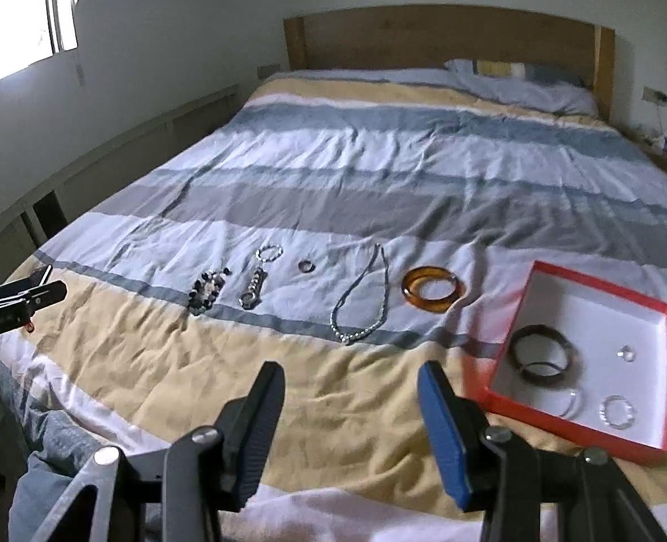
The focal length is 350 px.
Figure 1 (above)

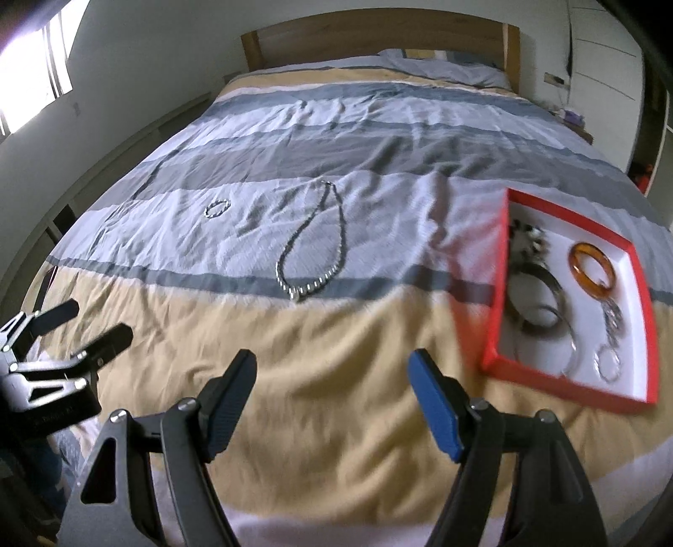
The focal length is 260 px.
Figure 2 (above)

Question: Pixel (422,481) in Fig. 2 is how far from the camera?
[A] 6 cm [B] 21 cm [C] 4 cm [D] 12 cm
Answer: D

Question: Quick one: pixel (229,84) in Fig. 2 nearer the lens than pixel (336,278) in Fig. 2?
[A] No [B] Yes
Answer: A

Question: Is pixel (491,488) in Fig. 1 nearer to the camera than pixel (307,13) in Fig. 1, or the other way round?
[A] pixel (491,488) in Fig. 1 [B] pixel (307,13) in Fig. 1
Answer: A

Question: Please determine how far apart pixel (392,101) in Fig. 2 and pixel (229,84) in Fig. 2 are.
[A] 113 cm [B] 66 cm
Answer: A

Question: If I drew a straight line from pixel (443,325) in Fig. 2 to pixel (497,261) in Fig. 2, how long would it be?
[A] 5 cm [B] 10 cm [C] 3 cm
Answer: B

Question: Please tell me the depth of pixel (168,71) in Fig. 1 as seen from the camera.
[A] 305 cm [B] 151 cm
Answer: B

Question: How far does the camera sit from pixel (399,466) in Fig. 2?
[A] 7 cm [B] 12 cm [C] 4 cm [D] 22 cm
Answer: B

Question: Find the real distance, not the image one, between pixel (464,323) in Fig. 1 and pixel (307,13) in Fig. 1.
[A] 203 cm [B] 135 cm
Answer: A

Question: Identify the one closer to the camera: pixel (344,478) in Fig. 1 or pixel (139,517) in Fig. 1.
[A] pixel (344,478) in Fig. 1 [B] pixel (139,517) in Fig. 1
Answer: B

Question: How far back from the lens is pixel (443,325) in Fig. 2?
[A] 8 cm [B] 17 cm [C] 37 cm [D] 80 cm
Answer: B

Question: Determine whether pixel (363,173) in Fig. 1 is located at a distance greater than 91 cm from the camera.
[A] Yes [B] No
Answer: B

